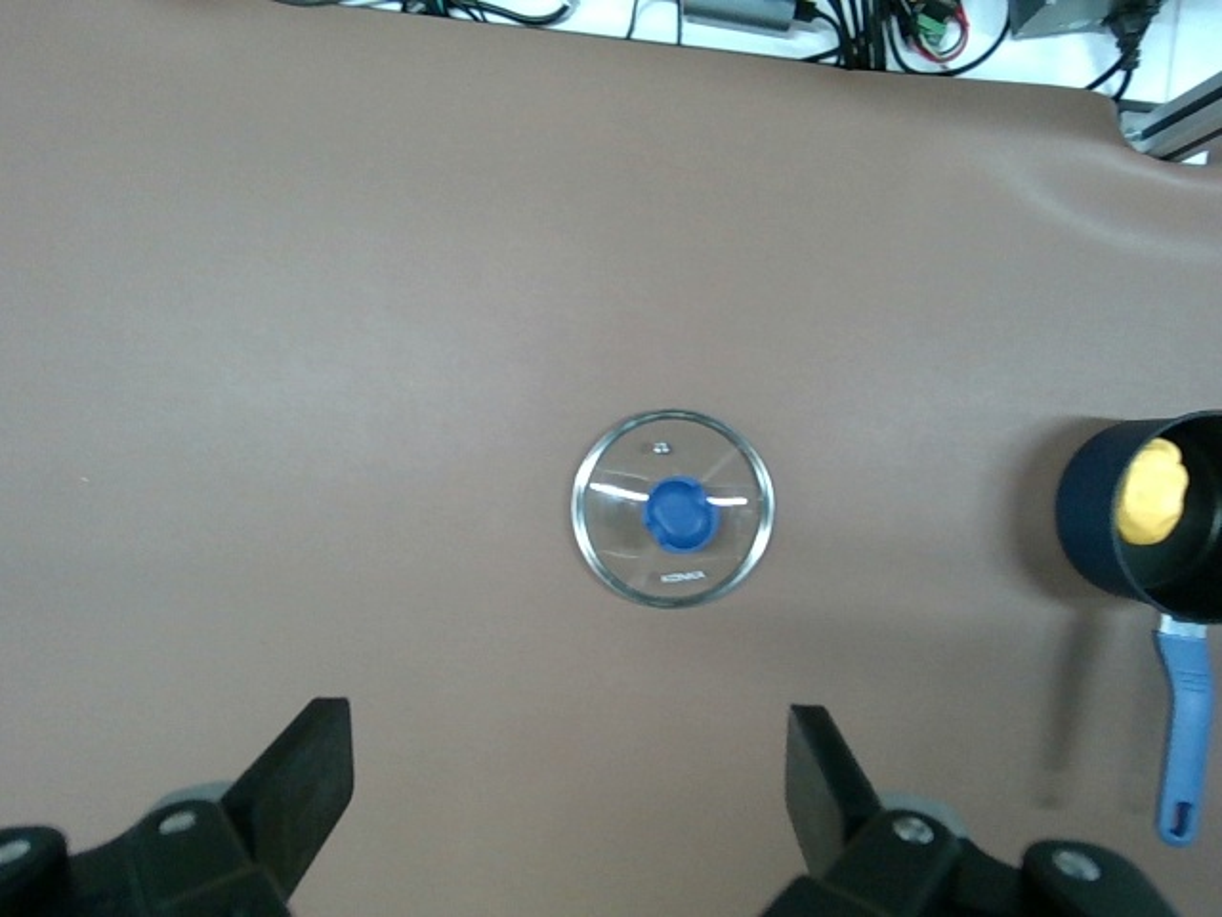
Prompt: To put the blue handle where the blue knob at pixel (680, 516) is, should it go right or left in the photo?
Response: left

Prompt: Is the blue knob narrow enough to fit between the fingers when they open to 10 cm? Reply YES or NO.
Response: YES.

